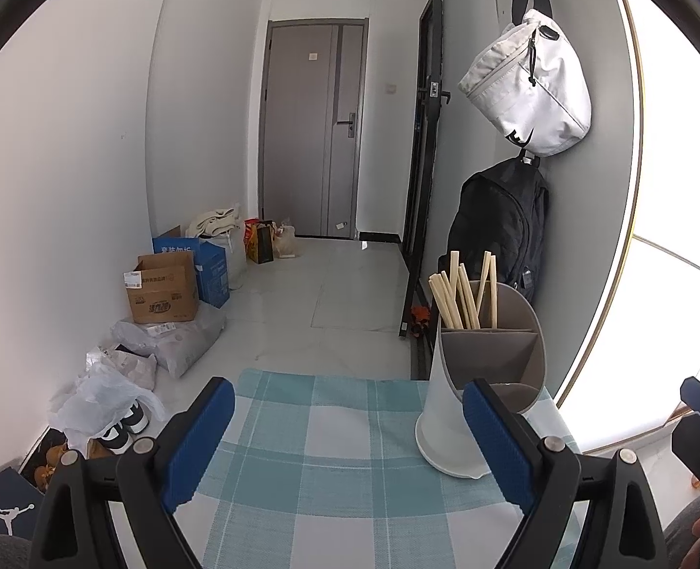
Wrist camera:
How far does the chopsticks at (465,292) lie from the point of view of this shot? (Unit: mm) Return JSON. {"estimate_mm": 276}
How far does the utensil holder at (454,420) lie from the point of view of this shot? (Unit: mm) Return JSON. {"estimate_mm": 229}
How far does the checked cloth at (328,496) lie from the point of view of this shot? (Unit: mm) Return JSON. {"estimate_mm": 233}
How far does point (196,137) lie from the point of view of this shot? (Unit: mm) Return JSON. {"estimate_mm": 1403}
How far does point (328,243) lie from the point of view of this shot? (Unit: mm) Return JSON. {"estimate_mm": 2459}
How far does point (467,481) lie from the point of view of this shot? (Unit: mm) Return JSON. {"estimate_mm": 246}
